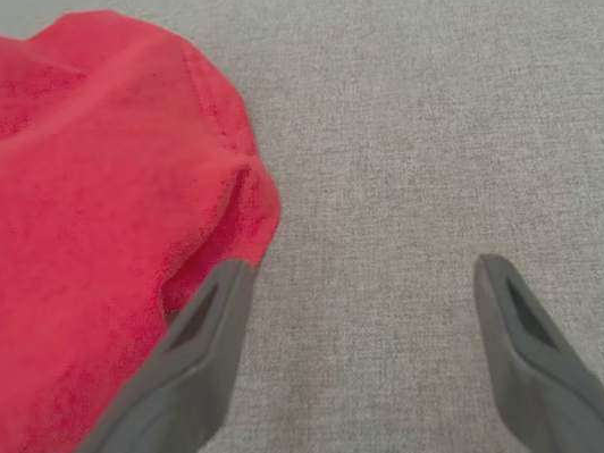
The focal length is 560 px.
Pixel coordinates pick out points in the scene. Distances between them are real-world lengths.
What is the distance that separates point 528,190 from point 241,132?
105 millimetres

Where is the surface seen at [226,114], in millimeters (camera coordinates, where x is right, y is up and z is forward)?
(-27, 42, 217)

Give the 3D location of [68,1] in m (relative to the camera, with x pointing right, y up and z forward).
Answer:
(-0.128, 0.125, 0.338)

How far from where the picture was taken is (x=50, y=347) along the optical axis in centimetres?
14.2

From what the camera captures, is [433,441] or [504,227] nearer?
[433,441]

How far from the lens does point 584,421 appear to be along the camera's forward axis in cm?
6.7

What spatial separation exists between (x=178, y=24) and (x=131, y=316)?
7.63 inches

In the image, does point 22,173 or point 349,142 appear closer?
point 22,173

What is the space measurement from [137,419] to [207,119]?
5.87 inches

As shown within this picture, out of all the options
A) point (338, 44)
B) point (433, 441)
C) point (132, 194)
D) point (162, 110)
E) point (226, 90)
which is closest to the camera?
point (433, 441)

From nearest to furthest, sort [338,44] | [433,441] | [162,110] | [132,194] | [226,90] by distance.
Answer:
[433,441] → [132,194] → [162,110] → [226,90] → [338,44]

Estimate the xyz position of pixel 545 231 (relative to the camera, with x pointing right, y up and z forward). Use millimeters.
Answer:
(75, -1, 163)

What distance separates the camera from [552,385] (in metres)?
0.074

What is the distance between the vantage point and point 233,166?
181 mm

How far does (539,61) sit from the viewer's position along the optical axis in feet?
0.700

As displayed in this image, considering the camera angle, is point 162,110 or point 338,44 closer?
point 162,110

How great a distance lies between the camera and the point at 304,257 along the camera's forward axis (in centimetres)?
18.0

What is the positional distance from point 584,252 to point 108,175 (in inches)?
5.54

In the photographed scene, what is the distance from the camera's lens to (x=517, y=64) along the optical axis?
0.707ft

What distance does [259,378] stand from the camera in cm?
15.9

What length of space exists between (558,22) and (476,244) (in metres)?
0.124

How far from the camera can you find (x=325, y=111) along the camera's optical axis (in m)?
0.222

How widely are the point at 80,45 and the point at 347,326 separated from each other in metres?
0.148
